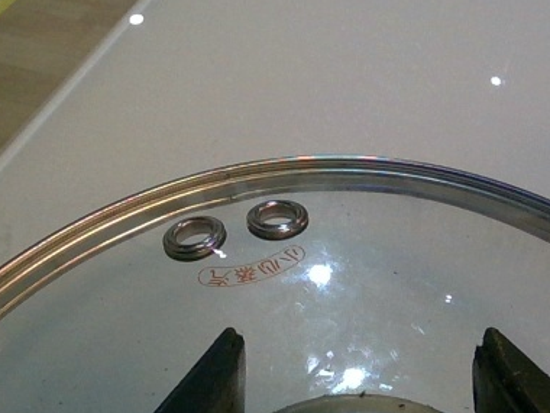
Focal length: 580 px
Is the spot at (549, 399) located more distant from the camera compared to the spot at (269, 47)?
No
Is the spot at (94, 145) located more distant from the camera compared to the spot at (414, 35)?
No
Is the spot at (62, 105) located more distant from the camera compared to the spot at (482, 407)?
Yes
What's the depth to the spot at (280, 323)?
Around 16.1 centimeters
How far from the spot at (62, 105) is the spot at (414, 35)?
Around 21.2 centimeters
